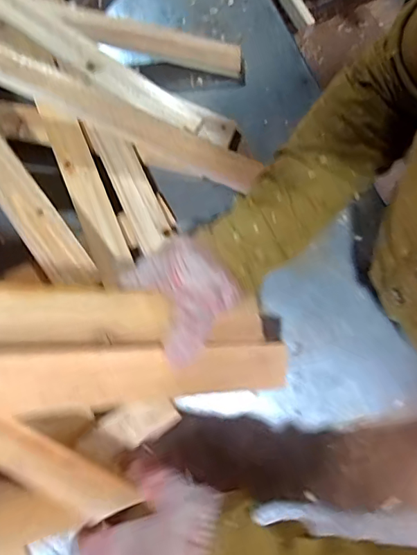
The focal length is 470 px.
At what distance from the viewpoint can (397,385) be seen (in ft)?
1.814

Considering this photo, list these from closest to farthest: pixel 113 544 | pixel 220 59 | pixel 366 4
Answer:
pixel 113 544, pixel 220 59, pixel 366 4

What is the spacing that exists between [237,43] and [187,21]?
8.5 centimetres

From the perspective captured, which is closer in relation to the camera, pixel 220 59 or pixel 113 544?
pixel 113 544

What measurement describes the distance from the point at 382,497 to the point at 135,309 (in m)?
0.339

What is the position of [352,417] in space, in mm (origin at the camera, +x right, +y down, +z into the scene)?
(150, 142, 546)

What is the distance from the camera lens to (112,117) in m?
0.493

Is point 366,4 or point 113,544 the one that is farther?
point 366,4

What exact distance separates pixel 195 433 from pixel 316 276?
219 millimetres

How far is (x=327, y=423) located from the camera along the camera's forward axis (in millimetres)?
544

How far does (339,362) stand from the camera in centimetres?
55.3

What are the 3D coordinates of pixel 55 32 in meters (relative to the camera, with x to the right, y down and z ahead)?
(-0.182, -0.290, 0.508)

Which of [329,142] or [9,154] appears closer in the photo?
[329,142]

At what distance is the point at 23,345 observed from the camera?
0.316 metres

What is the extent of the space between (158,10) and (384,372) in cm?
54.3

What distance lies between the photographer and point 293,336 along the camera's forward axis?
0.551 meters

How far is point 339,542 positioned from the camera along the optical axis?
1.144ft

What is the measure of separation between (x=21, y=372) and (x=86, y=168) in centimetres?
29.1

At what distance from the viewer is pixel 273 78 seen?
1.937 feet

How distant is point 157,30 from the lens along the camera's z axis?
0.570m

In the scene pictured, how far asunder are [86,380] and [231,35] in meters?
0.486

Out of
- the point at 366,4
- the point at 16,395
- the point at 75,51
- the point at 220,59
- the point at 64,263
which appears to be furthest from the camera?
the point at 366,4

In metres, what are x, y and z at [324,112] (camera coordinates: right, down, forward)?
(0.096, -0.141, 0.389)
